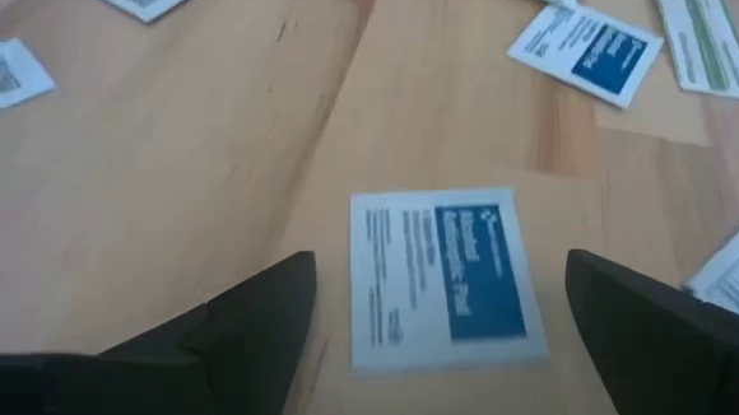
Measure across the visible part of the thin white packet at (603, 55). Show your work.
True size ≈ 5.0 cm
Opposite edges: (532, 23), (644, 74)
Size in the image = √((644 − 532)² + (74 − 23)²) = 123 px
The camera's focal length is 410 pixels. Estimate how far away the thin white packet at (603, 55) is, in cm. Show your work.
Depth = focal length × true size / size in the image = 410 × 5.0 / 123 = 16.7 cm
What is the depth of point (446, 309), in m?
0.108
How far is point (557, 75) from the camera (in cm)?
15.8
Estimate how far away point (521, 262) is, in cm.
11.7
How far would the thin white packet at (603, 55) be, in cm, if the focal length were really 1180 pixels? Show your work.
Depth = focal length × true size / size in the image = 1180 × 5.0 / 123 = 48.0 cm
